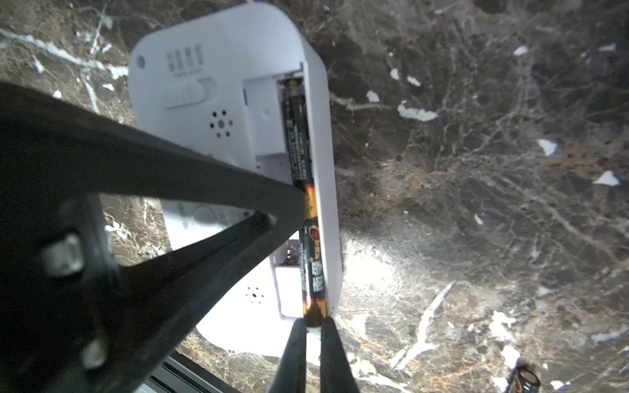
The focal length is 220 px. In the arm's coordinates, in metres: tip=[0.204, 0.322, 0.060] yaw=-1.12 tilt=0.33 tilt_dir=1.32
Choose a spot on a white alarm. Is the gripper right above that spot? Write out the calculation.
White alarm: at (221, 51)
Going straight down, the gripper lands at: (313, 326)
Offset right in the image ≈ -0.032 m
Offset up in the image ≈ 0.101 m
Image right, in the arm's axes = (cos(yaw), sin(yaw)) = (cos(-1.12), sin(-1.12)) = (0.436, -0.900)
Image up, in the arm's axes = (-sin(yaw), cos(yaw)) = (0.900, 0.436)
Move = offset right · image right + offset up · image up = -0.032 · (0.436, -0.900) + 0.101 · (0.900, 0.436) = (0.077, 0.073) m
Goal = tip + move = (0.204, 0.322) + (0.077, 0.073) = (0.281, 0.395) m
Length of the move = √(0.077² + 0.073²) = 0.106 m
Lined up (within 0.02 m)? 0.106 ≥ 0.02, so no
